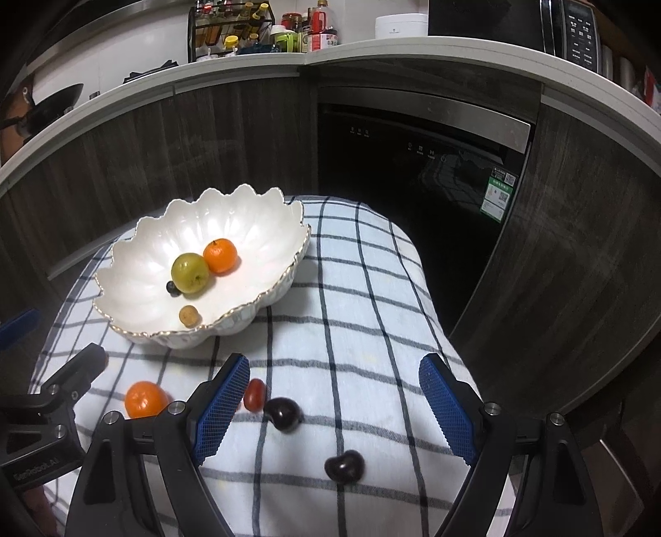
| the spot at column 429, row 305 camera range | 284 mm. |
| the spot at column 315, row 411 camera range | 190 mm. |
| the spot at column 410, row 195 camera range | 499 mm. |
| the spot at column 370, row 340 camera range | 240 mm. |
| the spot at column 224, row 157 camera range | 610 mm. |
